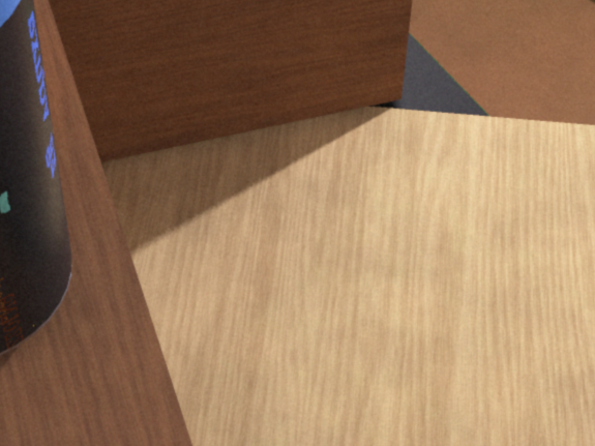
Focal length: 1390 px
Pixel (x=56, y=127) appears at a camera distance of 346 mm.
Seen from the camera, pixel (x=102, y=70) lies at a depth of 664 mm.
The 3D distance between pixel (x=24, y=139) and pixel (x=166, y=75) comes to 420 mm.
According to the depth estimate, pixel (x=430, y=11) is 2059 mm from the camera.
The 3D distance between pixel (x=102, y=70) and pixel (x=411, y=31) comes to 1405 mm.
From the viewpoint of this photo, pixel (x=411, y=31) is 2029 mm away.
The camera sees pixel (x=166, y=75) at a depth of 679 mm.
